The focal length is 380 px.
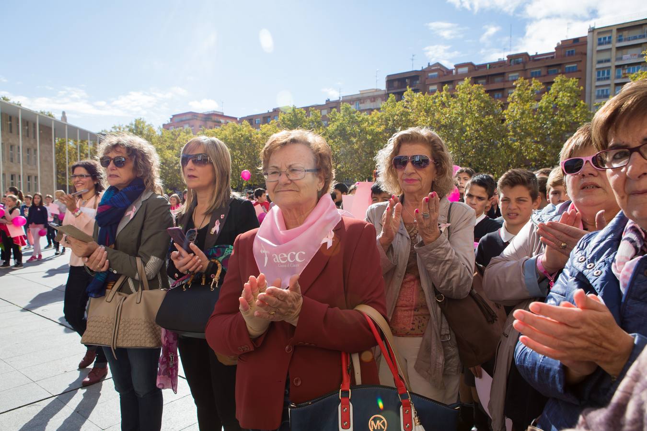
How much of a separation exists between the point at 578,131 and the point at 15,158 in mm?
47997

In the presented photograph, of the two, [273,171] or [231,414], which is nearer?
[273,171]

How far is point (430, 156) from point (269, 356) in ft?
5.23

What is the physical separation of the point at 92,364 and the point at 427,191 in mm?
4311

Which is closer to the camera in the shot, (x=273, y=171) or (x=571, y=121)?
(x=273, y=171)

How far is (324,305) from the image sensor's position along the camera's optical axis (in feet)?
5.43

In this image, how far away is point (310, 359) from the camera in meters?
1.71

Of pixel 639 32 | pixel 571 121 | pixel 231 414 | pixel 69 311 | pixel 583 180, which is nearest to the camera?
pixel 583 180

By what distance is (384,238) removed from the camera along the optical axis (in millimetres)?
2246

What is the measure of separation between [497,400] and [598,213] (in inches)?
40.0

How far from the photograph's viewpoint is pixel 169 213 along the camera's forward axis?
2.81 meters

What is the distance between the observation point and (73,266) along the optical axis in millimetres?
4145

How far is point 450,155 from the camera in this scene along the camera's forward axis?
8.37 feet

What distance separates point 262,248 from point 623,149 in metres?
1.47

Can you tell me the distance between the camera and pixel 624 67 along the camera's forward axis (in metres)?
57.2

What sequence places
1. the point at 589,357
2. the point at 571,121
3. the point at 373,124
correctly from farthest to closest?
1. the point at 373,124
2. the point at 571,121
3. the point at 589,357

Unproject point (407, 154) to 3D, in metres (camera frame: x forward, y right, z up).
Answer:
(2.52, 0.55, 0.40)

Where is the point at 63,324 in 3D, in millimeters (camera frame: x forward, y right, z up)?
(5715, -3876, -1622)

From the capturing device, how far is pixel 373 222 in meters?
2.60

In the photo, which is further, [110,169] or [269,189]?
[110,169]

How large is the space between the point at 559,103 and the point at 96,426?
3327 centimetres

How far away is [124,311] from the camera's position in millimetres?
2504

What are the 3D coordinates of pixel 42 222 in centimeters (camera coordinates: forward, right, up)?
(1305, -955, -25)
